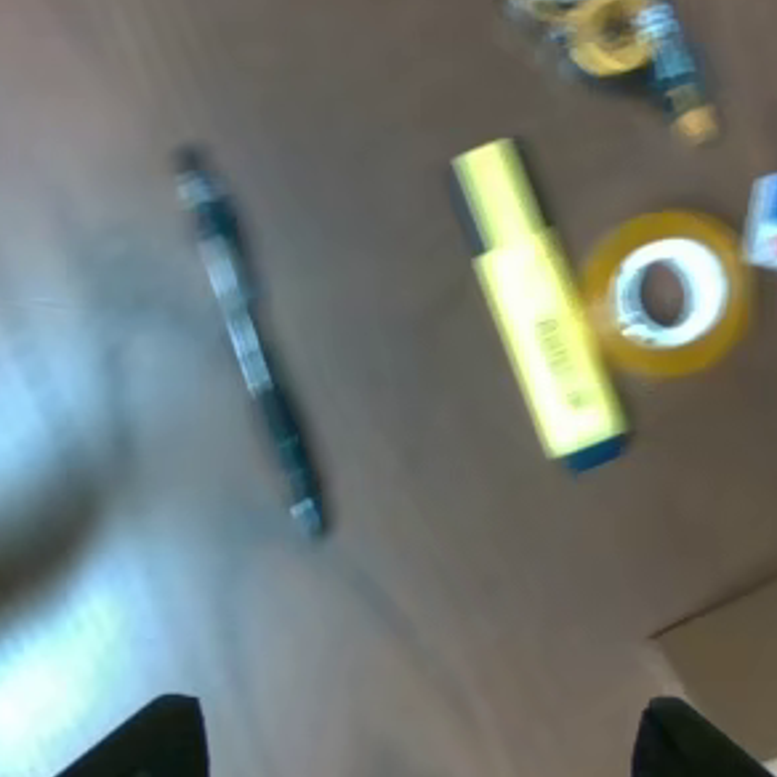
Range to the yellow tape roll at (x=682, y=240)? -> Approximately 28.9 cm
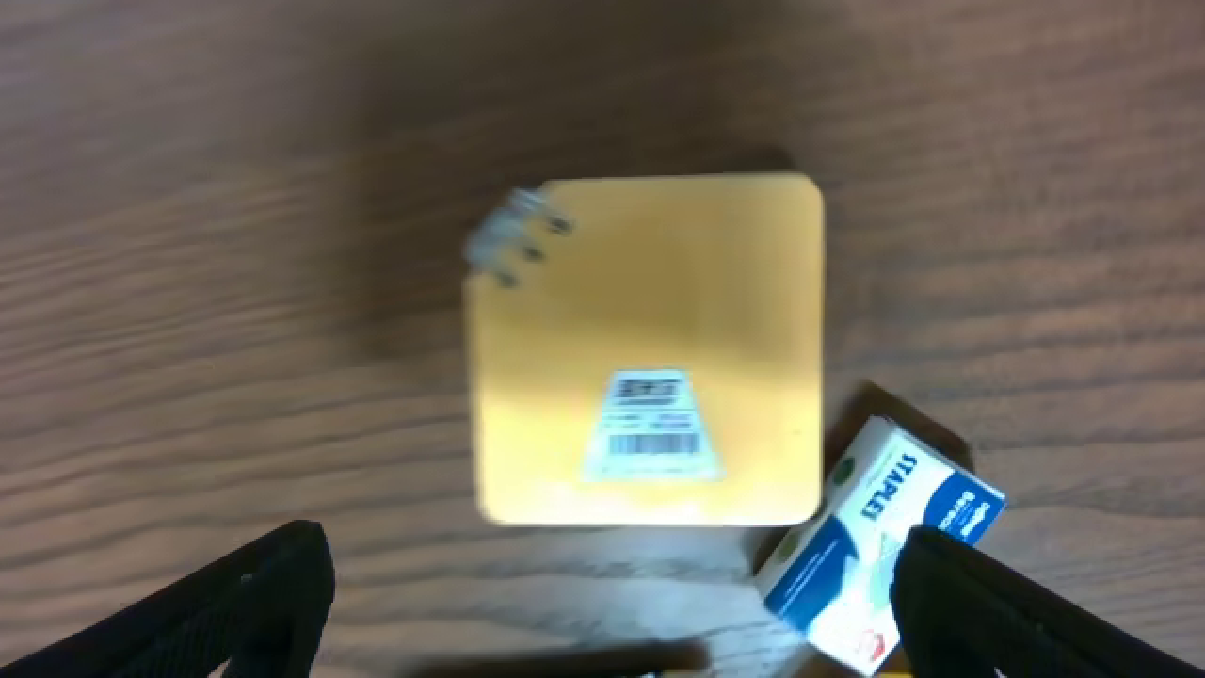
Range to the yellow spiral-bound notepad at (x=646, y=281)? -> Approximately 13.6 cm
